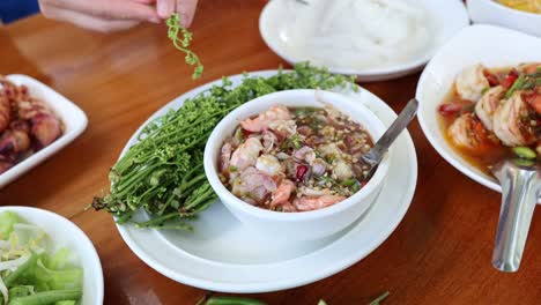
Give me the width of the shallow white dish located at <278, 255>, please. 20.1 cm or so.
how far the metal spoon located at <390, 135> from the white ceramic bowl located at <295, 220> Around 9.4 cm.
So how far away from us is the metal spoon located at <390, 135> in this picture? That's 53.9 cm.
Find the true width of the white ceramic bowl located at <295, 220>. About 12.6 cm.
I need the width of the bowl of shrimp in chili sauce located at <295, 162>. 13.5 cm
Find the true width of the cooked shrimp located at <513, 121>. Just about 2.8 cm.
